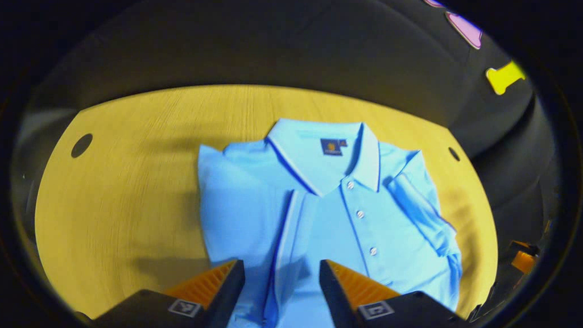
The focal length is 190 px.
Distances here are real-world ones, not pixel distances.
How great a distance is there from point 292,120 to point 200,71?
0.19 metres

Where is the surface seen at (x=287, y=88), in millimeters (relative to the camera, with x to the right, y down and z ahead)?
(-6, -163, 320)

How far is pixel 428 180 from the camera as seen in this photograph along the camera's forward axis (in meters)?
0.25

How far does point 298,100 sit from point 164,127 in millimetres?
223

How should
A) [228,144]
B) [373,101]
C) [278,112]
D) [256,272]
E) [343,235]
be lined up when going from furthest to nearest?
[373,101]
[278,112]
[228,144]
[343,235]
[256,272]

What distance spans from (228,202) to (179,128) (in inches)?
5.83

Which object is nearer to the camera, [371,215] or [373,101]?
[371,215]

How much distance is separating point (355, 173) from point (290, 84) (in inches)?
8.58

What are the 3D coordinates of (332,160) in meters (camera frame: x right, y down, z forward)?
(0.053, -0.007, 0.233)

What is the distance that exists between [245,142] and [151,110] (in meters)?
0.19

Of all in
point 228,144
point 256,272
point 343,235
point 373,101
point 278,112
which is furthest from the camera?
point 373,101

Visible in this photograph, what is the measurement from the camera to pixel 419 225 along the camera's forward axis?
0.618 feet

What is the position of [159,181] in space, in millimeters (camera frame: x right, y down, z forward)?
(-147, 17, 164)

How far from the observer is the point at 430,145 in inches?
14.30

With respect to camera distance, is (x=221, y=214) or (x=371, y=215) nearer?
(x=221, y=214)

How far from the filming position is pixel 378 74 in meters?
0.27

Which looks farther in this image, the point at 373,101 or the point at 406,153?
the point at 373,101

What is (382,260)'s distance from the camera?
154mm

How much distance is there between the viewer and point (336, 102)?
334 millimetres

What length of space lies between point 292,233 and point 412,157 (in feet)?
0.85

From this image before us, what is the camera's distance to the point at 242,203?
6.45 inches

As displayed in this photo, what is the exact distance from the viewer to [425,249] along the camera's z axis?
171 millimetres

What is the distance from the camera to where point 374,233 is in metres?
0.17
